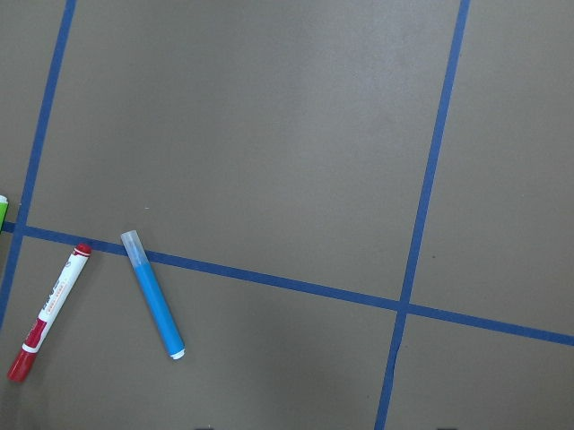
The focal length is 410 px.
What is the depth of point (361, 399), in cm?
42.0
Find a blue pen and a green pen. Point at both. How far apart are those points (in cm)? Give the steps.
Blue pen: at (174, 345), depth ≈ 40.2 cm
Green pen: at (3, 199), depth ≈ 40.7 cm
Offset in the image plane ≈ 22.2 cm
Depth offset = 40.7 - 40.2 = 0.5 cm
Distance = √(offset in the image plane² + depth offset²) = √(22.2² + 0.5²) = 22.2 cm
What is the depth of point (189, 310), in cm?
41.7
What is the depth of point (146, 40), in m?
0.427
